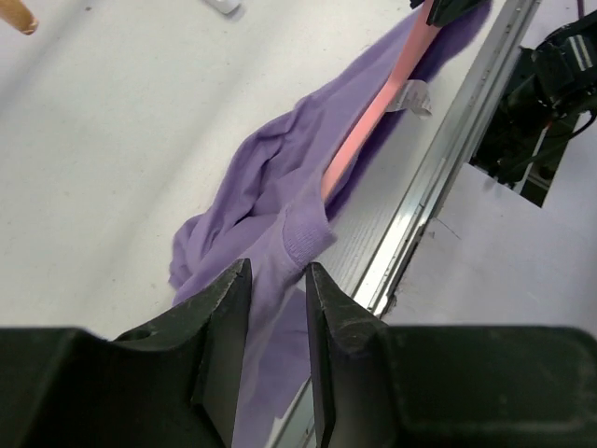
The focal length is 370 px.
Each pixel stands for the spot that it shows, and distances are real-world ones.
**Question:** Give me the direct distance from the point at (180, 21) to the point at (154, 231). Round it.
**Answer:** 29 centimeters

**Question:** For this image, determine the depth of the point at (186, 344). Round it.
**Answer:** 7 centimeters

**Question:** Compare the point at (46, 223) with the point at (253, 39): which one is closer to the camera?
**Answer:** The point at (46, 223)

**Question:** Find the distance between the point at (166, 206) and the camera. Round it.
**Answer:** 44 centimeters

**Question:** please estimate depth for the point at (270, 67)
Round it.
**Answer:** 48 centimeters

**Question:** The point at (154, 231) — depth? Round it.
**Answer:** 43 centimeters

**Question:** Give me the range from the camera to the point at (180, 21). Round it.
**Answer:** 49 centimeters

